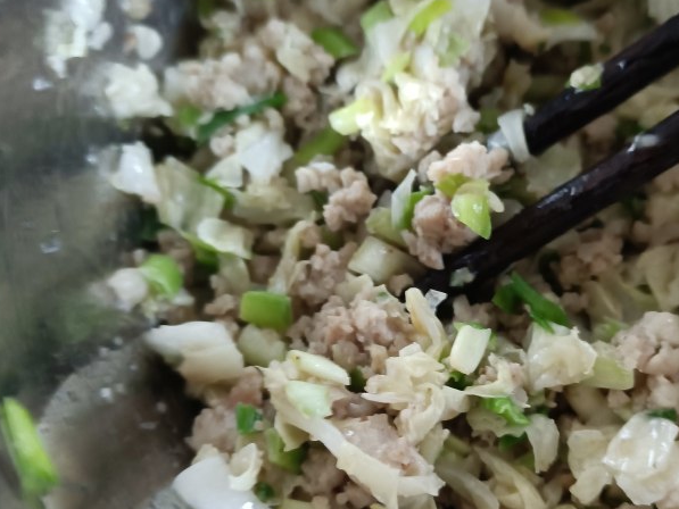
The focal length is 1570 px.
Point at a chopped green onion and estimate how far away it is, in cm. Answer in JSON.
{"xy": [26, 448], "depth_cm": 23.0}
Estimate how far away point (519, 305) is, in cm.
27.0
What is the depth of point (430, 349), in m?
0.258
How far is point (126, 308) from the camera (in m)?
0.267
